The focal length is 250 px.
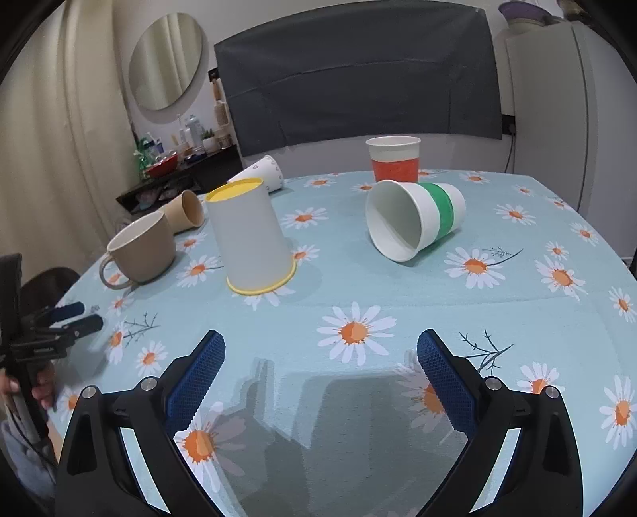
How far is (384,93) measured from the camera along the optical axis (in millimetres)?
736

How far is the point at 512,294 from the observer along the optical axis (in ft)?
0.517

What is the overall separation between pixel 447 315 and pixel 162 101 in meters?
1.477

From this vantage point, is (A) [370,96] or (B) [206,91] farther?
(B) [206,91]

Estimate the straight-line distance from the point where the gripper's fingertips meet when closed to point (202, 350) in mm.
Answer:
63

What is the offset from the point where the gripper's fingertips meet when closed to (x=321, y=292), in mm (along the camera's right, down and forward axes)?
(2, -13, 79)

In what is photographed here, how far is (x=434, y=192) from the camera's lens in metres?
0.197

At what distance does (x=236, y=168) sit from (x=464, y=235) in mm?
1048

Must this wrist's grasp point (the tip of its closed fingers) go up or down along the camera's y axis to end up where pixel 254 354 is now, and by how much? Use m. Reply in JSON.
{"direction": "down", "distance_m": 0.028}

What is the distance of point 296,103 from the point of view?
840mm

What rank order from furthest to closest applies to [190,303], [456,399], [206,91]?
1. [206,91]
2. [190,303]
3. [456,399]

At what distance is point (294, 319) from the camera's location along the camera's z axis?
0.621 ft

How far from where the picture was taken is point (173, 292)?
0.818 ft

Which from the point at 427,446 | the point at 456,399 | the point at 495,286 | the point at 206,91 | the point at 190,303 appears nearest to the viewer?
the point at 456,399

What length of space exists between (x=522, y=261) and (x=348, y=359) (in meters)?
0.201

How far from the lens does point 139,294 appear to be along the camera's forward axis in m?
0.259

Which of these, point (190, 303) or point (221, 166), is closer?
point (190, 303)

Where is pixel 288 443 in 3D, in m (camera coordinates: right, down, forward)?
(-0.016, 0.100, 0.110)

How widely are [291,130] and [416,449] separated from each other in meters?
1.070

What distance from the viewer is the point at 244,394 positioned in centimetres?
14.0

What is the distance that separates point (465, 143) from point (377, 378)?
101.3 centimetres

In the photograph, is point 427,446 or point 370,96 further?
point 370,96

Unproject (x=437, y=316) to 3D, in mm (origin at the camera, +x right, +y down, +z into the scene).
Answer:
(89, 38, 163)

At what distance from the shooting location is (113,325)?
0.710 feet

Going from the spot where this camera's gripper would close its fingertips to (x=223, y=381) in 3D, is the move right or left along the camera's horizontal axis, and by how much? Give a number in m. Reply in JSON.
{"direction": "left", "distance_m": 0.067}

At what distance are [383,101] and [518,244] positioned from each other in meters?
0.818

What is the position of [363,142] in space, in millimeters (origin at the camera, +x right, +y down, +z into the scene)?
(185, -493, 891)
